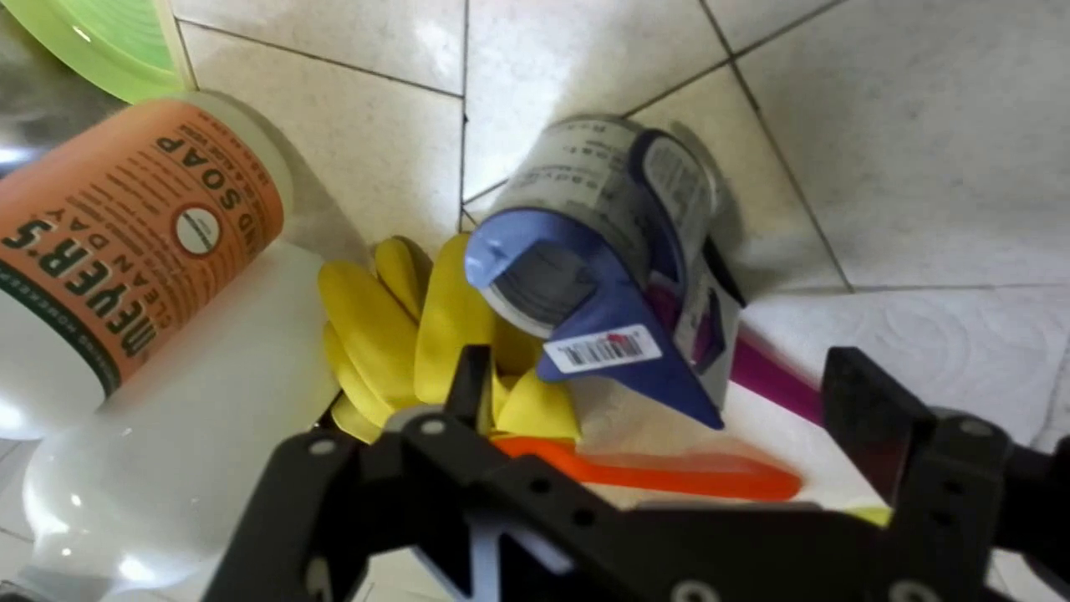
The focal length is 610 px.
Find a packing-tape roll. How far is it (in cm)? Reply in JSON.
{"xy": [592, 260], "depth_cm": 15.5}
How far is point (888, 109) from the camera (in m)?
0.161
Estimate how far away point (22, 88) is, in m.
0.408
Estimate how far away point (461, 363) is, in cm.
14.2
